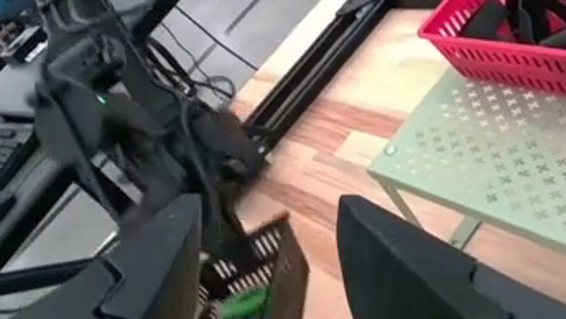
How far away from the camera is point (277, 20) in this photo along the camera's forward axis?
3.024m

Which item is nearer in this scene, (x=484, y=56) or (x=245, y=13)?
(x=484, y=56)

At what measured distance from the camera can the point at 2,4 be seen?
47.44 inches

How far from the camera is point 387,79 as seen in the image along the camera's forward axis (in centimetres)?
72.6

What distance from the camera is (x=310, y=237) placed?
2.019ft

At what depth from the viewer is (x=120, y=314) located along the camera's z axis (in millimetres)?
60

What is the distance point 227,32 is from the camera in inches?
129.17

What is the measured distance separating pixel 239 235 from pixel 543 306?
1.392 feet

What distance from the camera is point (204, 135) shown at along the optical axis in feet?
1.584

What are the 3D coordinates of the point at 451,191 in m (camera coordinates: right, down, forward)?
(0.113, 0.021, 0.383)

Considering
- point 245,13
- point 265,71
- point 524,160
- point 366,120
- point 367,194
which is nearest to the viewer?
point 524,160

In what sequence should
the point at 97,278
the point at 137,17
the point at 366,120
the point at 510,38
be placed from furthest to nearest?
the point at 137,17, the point at 366,120, the point at 510,38, the point at 97,278

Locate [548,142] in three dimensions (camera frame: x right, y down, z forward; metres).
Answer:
(0.171, -0.012, 0.369)

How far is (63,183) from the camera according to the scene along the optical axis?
0.989 m

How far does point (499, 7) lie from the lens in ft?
1.398

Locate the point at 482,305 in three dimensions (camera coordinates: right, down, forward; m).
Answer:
(0.023, 0.017, 0.066)

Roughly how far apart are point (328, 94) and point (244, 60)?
218.7cm

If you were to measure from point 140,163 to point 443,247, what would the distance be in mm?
416

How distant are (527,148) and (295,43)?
587 mm

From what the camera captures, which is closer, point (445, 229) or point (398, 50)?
point (445, 229)

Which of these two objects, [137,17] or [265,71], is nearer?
[265,71]

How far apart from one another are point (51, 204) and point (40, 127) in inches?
24.67

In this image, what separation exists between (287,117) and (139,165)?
33.4cm
